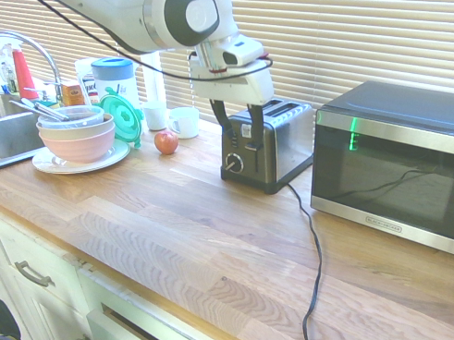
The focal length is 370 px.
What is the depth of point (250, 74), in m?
0.649
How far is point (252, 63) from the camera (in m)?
0.653
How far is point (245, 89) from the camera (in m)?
0.688
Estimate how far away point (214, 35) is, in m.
0.639
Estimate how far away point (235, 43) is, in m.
0.654
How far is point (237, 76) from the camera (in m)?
0.686
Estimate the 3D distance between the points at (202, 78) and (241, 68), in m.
0.136
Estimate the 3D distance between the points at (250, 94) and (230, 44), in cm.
9.3
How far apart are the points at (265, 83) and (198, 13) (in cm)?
16.3
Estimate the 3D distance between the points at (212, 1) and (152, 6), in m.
0.094
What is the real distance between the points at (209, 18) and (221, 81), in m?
0.149
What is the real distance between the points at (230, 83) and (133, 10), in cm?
20.3
